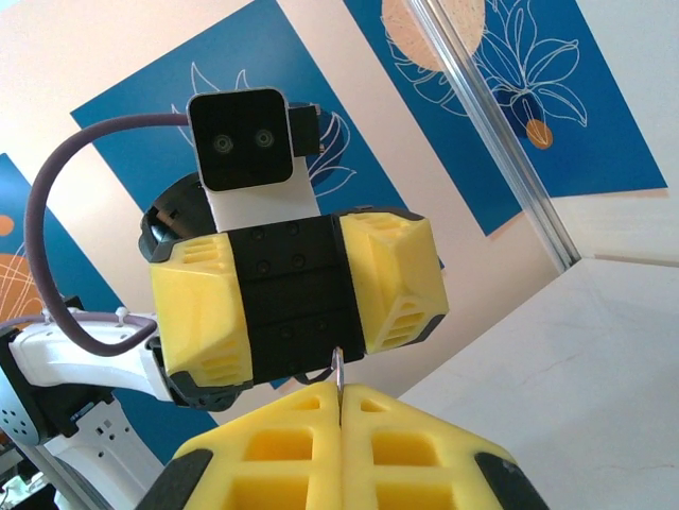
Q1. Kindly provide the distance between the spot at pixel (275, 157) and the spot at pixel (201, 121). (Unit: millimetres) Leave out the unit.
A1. 35

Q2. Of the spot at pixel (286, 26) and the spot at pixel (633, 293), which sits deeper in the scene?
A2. spot at pixel (286, 26)

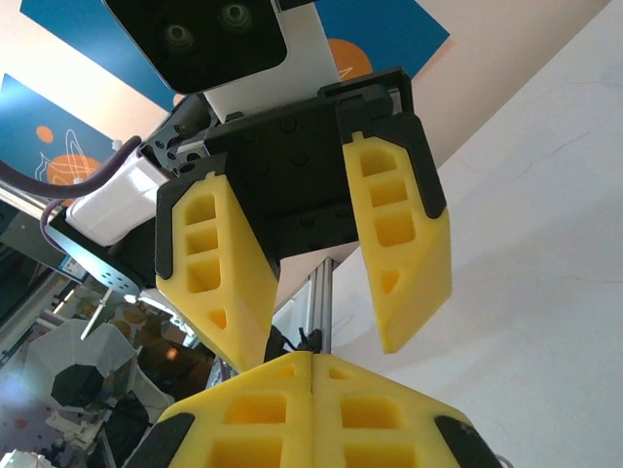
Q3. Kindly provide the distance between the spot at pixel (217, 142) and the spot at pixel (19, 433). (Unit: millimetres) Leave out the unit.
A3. 3447

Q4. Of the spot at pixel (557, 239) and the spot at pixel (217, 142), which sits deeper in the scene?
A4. spot at pixel (557, 239)

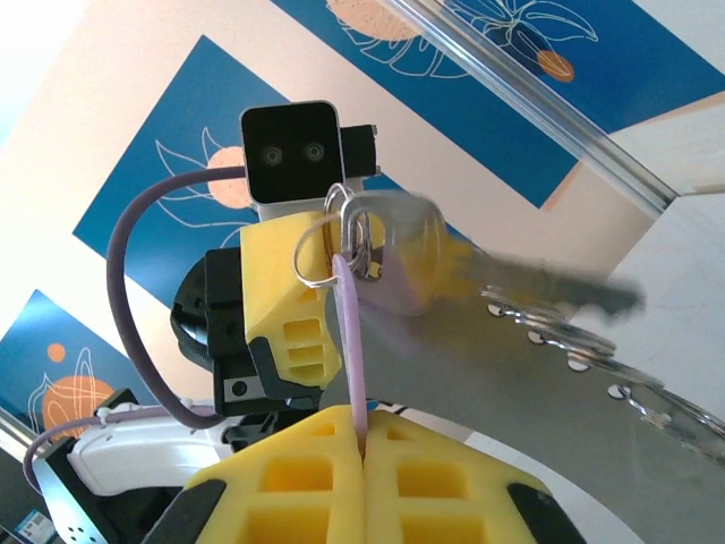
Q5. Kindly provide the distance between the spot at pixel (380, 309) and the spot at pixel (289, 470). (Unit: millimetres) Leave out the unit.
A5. 52

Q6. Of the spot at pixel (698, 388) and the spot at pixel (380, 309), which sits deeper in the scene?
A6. spot at pixel (698, 388)

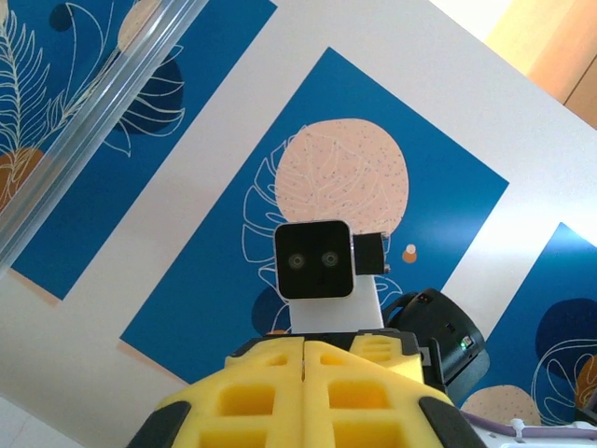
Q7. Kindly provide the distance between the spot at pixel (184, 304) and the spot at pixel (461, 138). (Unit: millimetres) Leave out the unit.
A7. 577

